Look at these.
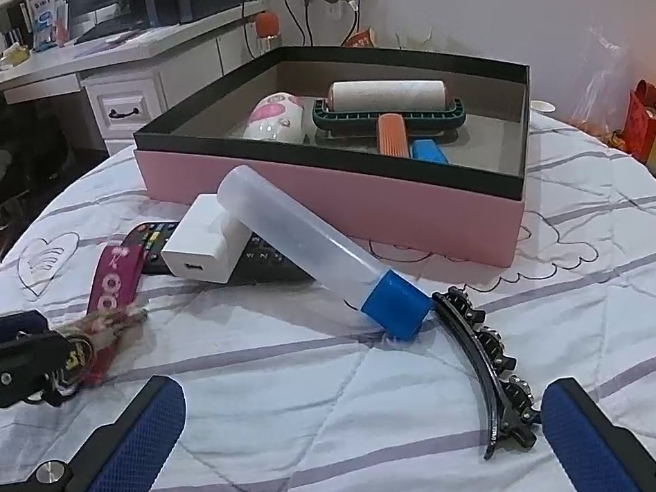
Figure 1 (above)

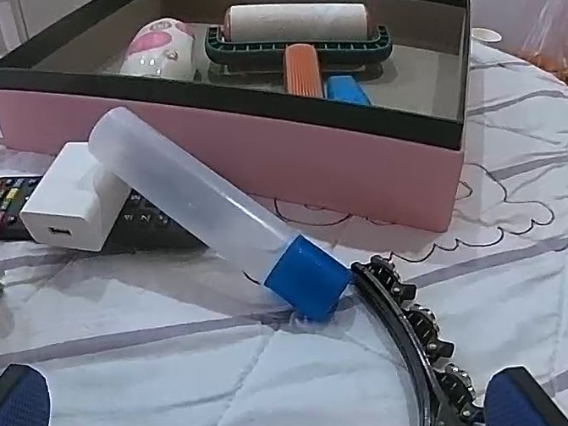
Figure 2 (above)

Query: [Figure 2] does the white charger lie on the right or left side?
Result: left
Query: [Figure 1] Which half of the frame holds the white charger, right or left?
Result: left
